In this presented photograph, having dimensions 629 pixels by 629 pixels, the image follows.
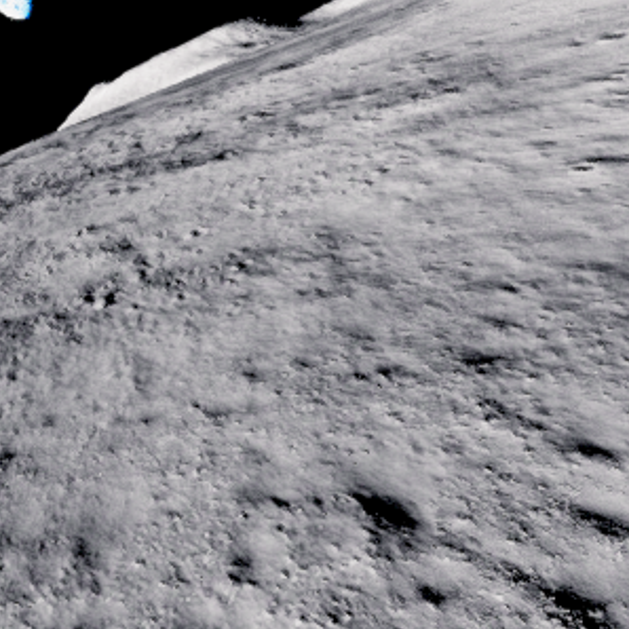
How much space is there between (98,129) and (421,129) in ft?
154

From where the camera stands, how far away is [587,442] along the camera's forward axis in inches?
354

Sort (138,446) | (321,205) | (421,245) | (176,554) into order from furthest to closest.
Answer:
(321,205) → (421,245) → (138,446) → (176,554)

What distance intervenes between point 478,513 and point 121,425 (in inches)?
244

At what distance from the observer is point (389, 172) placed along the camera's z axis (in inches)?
737

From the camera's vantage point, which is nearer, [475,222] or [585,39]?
[475,222]

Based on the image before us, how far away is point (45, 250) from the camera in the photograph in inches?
900

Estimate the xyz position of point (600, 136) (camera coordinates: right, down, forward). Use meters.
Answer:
(6.25, -4.05, 16.49)

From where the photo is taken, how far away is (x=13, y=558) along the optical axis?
9.32 m

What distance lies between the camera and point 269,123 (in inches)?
1139

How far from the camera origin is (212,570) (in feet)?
27.6

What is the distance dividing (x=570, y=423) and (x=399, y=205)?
329 inches

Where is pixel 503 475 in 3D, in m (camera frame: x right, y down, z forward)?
(2.21, 1.95, 8.82)

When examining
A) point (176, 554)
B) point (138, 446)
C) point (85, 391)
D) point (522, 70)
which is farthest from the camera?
point (522, 70)

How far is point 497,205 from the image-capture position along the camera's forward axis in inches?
593

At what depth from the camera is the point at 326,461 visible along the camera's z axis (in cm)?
969

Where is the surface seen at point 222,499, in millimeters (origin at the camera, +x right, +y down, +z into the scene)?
(-1336, 2584, 9468)

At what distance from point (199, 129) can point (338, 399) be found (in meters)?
26.6

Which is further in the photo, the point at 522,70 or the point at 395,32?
the point at 395,32

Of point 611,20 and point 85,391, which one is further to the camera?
point 611,20

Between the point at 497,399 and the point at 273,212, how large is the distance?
10.4m

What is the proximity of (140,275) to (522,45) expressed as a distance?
16.1 metres

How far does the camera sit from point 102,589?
8.49 meters
